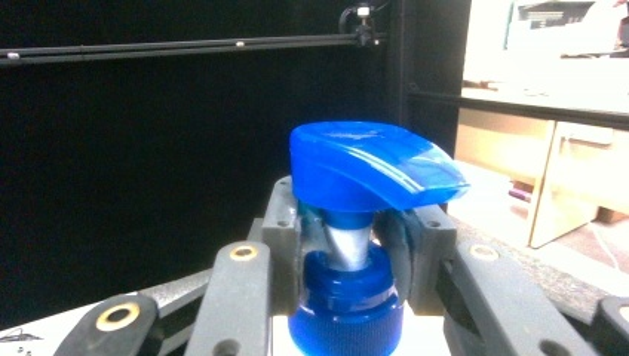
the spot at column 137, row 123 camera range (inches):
39.7
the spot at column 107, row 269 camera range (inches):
43.2
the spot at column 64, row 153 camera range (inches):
37.2
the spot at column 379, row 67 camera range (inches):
54.0
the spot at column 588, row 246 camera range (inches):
63.6
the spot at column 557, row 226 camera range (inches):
63.9
